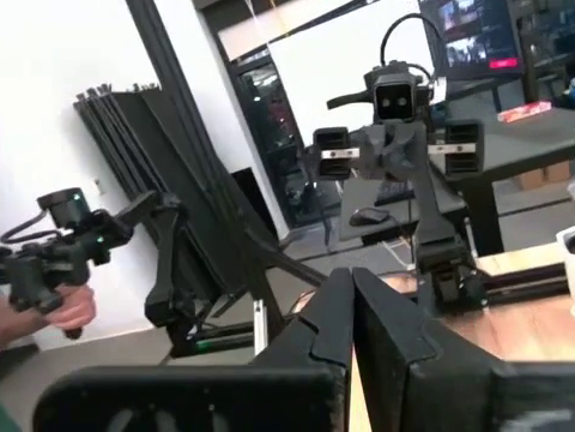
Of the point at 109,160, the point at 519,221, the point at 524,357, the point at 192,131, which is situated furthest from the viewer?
the point at 109,160

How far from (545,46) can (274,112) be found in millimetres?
2325

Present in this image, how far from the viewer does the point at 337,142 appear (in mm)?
441

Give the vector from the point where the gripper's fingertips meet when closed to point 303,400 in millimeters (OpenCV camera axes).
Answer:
(-18, -2, -74)

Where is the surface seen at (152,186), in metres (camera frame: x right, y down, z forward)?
(-1.004, -0.221, 2.985)

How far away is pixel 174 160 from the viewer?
10.211 feet

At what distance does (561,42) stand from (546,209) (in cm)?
135.2

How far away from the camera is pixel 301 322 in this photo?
2.82 inches

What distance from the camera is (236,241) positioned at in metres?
0.769

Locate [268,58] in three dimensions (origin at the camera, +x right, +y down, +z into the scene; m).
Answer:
(-0.163, -1.437, 3.540)

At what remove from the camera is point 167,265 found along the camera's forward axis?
35.42 inches

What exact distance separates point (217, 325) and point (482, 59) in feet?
3.356

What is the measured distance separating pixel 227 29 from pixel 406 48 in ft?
5.499

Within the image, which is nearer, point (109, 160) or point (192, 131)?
point (192, 131)

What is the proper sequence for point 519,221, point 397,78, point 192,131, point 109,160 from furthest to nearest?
point 109,160 → point 519,221 → point 192,131 → point 397,78

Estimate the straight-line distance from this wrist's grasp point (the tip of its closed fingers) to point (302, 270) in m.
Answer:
0.666

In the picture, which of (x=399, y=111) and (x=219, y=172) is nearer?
(x=399, y=111)

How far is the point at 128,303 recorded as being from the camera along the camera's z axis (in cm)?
321.7

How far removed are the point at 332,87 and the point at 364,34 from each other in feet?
1.536

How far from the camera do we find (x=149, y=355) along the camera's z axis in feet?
9.211

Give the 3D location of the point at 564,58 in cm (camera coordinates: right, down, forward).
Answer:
(218.6, -124.5, 285.8)

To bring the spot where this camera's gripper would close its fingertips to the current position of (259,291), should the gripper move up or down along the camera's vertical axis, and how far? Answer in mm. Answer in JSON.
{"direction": "down", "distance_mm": 135}

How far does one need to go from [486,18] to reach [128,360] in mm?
2934

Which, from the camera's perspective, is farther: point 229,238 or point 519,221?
point 519,221

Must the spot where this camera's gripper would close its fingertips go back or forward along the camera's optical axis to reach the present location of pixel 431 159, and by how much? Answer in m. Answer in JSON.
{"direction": "forward", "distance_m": 0.300}

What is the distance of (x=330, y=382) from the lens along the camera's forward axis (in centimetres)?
3.4

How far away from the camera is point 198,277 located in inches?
128.62
